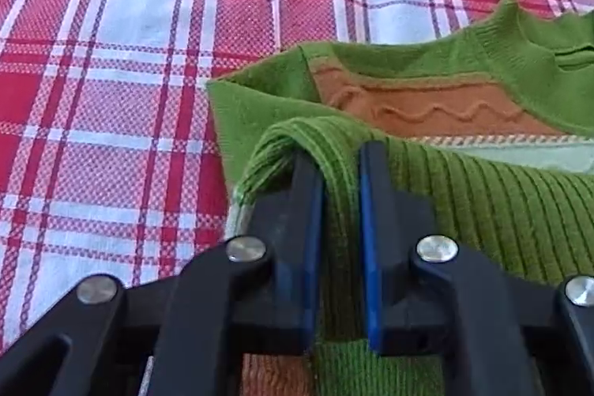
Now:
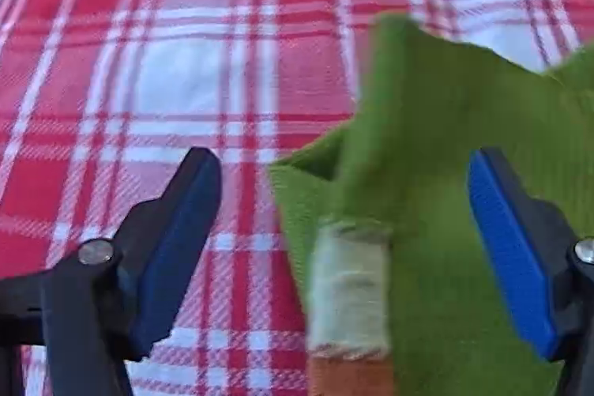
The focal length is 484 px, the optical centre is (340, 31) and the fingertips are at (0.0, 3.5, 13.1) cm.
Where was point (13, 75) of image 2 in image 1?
out of view
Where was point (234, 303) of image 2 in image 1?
[169, 191]
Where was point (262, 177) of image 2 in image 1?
[199, 98]
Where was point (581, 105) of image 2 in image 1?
[464, 74]
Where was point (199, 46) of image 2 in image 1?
out of view
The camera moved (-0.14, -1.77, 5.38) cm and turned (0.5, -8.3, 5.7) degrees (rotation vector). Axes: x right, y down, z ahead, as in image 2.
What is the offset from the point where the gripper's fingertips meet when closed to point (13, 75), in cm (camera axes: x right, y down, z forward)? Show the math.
In image 1: out of view, so can't triangulate
Depth ≈ 21.8 cm
Right of the camera ≈ -17.8 cm
Down from the camera ≈ 2.4 cm
Offset = (right, down, depth) − fingertips = (-17.8, 2.4, 21.8) − (0.0, 3.5, 13.1) = (-17.8, -1.1, 8.7) cm
Between the fingers? no
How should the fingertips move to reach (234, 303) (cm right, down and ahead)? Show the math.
In image 1: (169, 191)
Lens distortion: too large to triangulate
Depth ≈ 14.6 cm
Right of the camera ≈ -3.7 cm
Down from the camera ≈ 9.4 cm
Offset = (right, down, depth) − fingertips = (-3.7, 9.4, 14.6) − (0.0, 3.5, 13.1) = (-3.7, 5.9, 1.5) cm
Between the fingers? no
